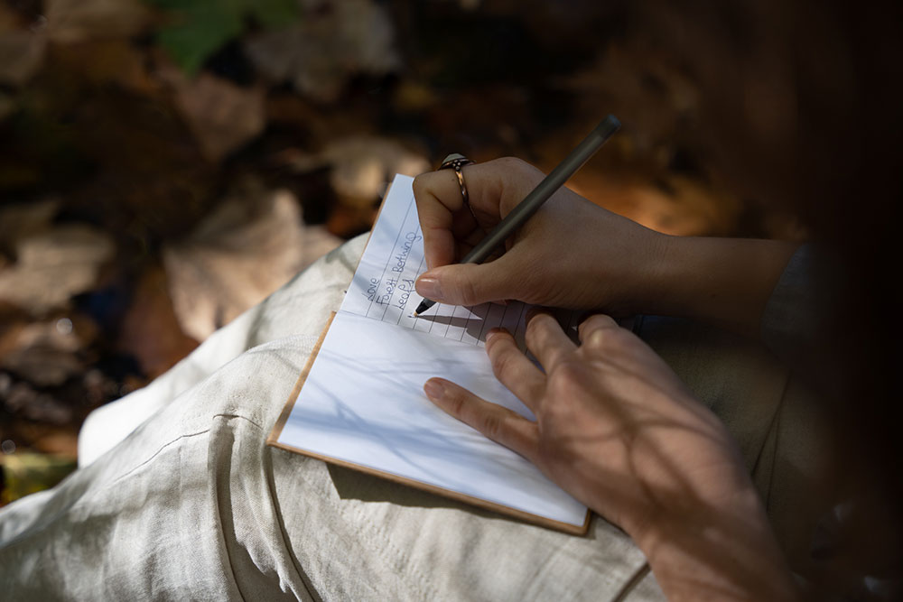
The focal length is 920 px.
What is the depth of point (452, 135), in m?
0.88
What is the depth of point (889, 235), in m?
0.26
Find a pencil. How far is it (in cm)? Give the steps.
Location: (536, 198)
Opposite edges: (415, 317), (616, 118)
Apparent size = sqrt((616 - 415)**2 + (317 - 118)**2) = 283 px
Physical size ~ 13.3 cm
Depth = focal length * physical size / apparent size = 920 * 13.3 / 283 = 43.2 cm
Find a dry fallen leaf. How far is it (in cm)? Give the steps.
Location: (239, 259)
Opposite edges: (174, 306), (299, 216)
Apparent size = sqrt((299 - 174)**2 + (306 - 216)**2) = 154 px
Physical size ~ 13.0 cm
Depth = focal length * physical size / apparent size = 920 * 13.0 / 154 = 77.7 cm
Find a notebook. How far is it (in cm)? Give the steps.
Location: (392, 375)
Opposite edges: (351, 283), (560, 530)
Apparent size = sqrt((560 - 351)**2 + (530 - 283)**2) = 324 px
Physical size ~ 15.3 cm
Depth = focal length * physical size / apparent size = 920 * 15.3 / 324 = 43.4 cm
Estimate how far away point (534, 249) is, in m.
0.44
